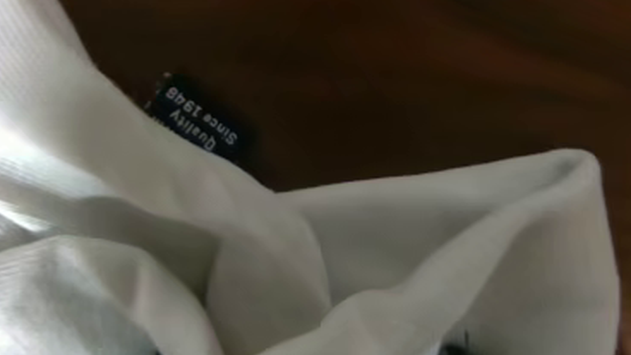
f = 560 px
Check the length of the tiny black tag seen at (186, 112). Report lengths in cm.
It's 1.6 centimeters long.
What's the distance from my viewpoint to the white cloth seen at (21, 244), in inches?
That's 3.5 inches.
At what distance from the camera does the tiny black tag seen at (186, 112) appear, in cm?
8.6 centimeters or so.
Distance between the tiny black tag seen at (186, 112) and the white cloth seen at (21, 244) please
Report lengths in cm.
Close to 3.5 centimeters.
